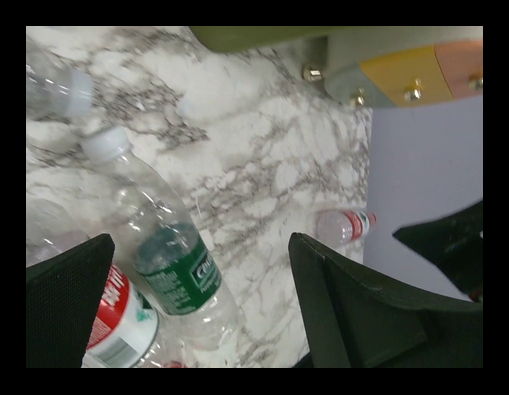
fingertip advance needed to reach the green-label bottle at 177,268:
1.4in
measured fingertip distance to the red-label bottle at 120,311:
3.9in
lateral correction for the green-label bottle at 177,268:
left
